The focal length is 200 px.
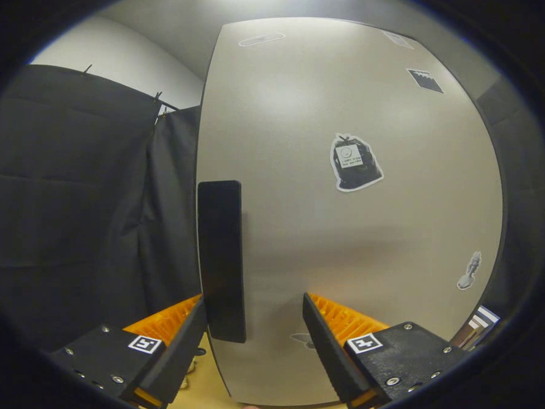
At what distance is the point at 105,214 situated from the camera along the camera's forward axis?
2.086 ft

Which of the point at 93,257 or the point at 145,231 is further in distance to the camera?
the point at 145,231

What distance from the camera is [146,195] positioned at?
2.812 ft

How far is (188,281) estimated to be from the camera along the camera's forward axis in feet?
2.447

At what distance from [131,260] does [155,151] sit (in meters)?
0.668

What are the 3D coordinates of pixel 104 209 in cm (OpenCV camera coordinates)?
(-71.5, 1.4, 63.5)

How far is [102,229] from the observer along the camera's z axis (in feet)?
2.001

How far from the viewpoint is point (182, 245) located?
2.598ft

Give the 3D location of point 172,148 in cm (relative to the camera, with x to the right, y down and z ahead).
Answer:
(-54.0, -35.6, 95.7)

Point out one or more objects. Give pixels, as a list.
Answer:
- handle (221, 260)
- sticker (355, 162)
- cabinet door (354, 228)

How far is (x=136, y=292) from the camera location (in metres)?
0.669

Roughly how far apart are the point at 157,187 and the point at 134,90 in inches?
29.74

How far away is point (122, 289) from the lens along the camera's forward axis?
0.614 meters

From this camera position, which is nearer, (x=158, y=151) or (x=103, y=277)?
(x=103, y=277)

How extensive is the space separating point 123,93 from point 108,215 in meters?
0.796

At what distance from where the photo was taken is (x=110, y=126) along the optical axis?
2.187ft

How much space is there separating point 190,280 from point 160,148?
805mm

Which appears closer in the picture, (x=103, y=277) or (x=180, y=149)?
(x=103, y=277)
